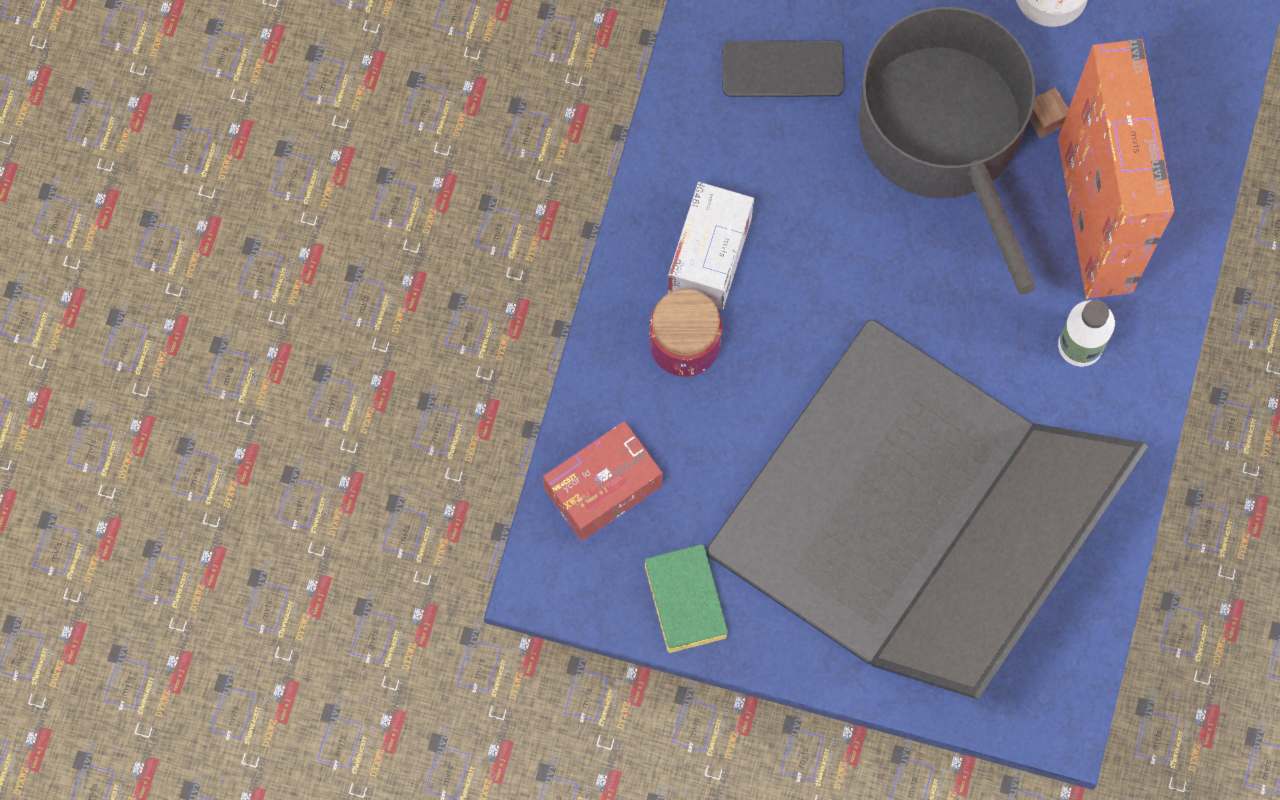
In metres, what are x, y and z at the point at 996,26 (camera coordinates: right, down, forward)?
(0.416, -0.436, 3.631)

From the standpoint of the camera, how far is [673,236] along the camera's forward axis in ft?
12.066

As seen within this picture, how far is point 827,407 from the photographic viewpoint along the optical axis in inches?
142.08

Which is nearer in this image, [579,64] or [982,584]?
[982,584]

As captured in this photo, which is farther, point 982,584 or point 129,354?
point 129,354

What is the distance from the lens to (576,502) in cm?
352.4

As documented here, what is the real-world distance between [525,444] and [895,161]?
2.882ft

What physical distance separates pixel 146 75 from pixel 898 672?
158.0 centimetres

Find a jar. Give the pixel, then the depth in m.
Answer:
(685,332), 3.545 m

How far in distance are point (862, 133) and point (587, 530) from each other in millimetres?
584

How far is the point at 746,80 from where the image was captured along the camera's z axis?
12.210 feet

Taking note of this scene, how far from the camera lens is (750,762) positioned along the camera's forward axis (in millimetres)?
4174

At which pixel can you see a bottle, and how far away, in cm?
(1086, 333), 353.9 cm

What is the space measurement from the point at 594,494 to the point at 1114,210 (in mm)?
663

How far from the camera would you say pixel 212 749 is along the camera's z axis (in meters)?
4.178

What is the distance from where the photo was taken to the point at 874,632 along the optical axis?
11.607ft

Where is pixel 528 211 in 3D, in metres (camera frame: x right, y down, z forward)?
(-0.157, -0.266, 4.383)

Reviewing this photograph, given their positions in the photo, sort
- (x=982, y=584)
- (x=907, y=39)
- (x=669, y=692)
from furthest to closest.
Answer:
(x=669, y=692) > (x=907, y=39) > (x=982, y=584)

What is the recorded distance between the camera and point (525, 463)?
4.284m
